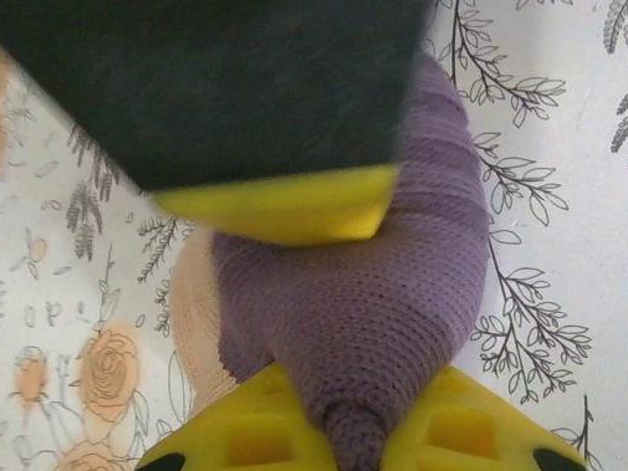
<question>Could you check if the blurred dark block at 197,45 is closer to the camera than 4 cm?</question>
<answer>No.</answer>
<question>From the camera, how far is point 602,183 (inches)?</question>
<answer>4.1 in.</answer>
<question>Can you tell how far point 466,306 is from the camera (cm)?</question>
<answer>8.6 cm.</answer>
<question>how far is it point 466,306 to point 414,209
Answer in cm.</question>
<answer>2.0 cm.</answer>
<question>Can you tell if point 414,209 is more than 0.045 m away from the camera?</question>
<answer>Yes.</answer>
